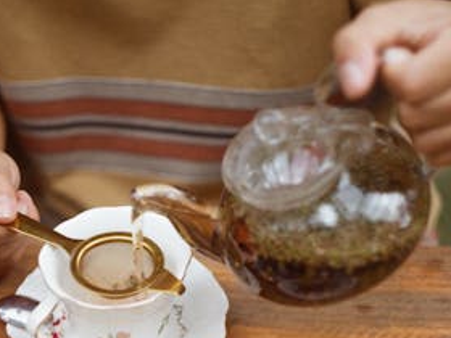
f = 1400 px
- What is the maximum extent of the glass teapot? In millimeters, please. Answer in a sentence.
- Tip to tip, the glass teapot measures about 179 millimetres.
- How long would the teapot lid at pixel (292, 153) be if I held it up to a ruler? In millimeters, please. Answer in a sentence.
- The maximum extent of the teapot lid at pixel (292, 153) is roughly 99 millimetres.
- Give the depth of the white teacup relative to the camera. In millimeters, please. Answer in a sentence.
- The depth of the white teacup is 935 millimetres.
- what depth is the glass teapot at
In millimeters, please. Answer in a sentence.
- From the viewpoint of this photo, the glass teapot is 834 millimetres away.
